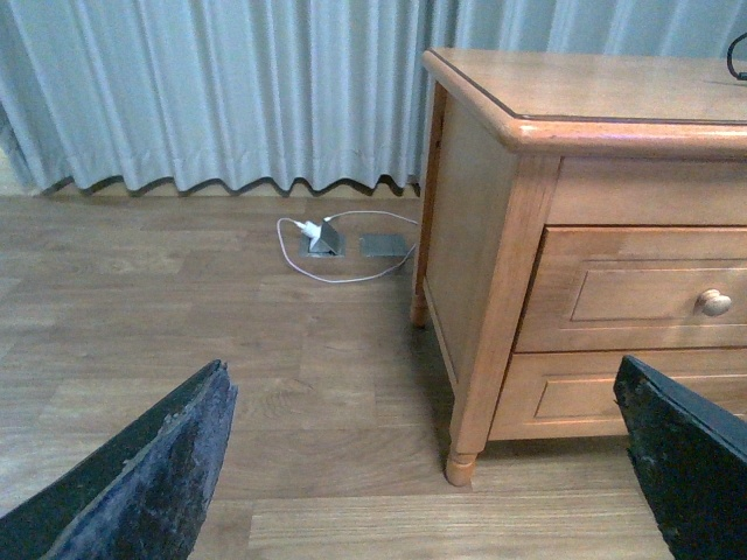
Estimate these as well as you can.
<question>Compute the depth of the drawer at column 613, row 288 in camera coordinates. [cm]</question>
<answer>46.1</answer>
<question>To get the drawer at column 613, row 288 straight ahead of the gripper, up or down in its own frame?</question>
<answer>down</answer>
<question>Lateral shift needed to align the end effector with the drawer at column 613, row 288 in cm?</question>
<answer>right by 23.0</answer>
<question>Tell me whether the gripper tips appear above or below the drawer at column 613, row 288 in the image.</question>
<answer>below</answer>
